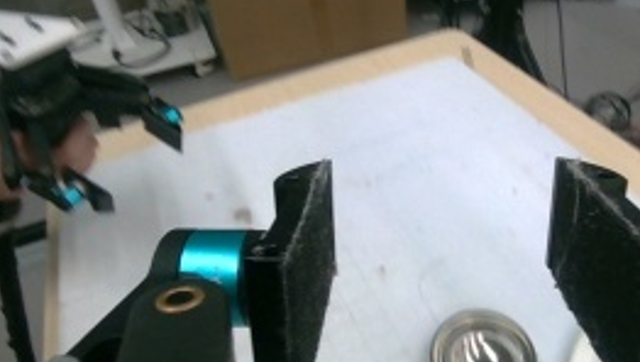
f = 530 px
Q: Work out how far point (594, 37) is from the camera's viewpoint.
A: 203.3 centimeters
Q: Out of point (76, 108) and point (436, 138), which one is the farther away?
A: point (436, 138)
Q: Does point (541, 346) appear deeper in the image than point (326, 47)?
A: no
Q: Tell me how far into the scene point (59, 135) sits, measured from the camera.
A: 44.8 centimeters
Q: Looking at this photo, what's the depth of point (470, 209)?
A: 48.1 centimeters
